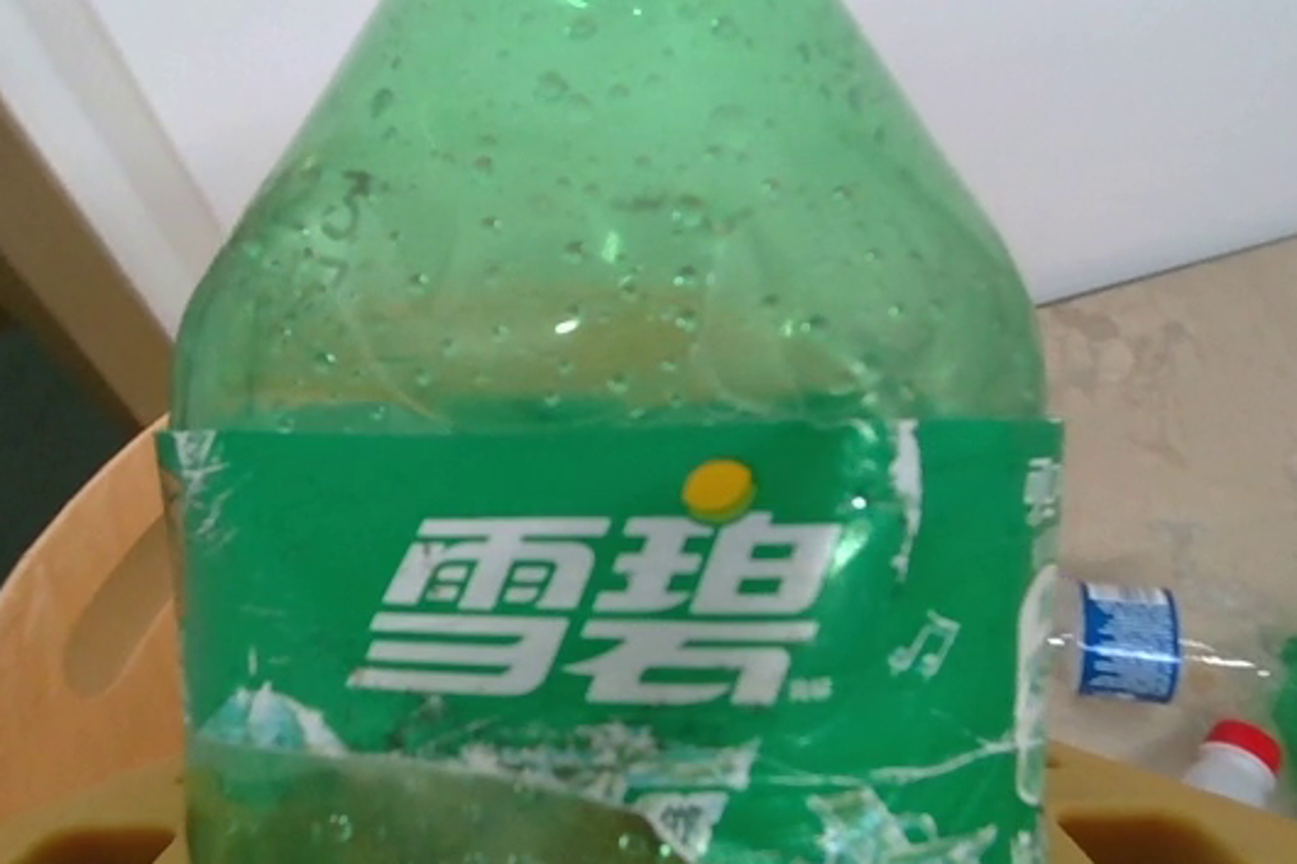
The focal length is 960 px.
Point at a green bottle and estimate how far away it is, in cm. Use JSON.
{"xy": [610, 451], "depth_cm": 5.5}
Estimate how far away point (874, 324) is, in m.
0.060
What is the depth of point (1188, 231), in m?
0.662
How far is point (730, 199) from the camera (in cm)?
6.1
